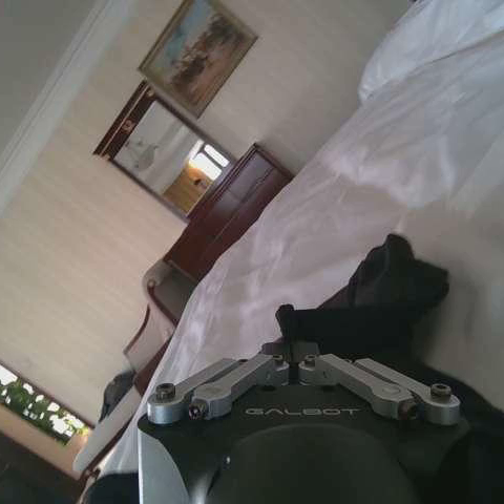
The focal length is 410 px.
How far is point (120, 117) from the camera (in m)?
3.36
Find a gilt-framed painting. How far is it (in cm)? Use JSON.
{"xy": [204, 42], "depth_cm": 326.0}
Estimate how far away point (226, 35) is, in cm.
324.1
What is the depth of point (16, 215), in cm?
369.4
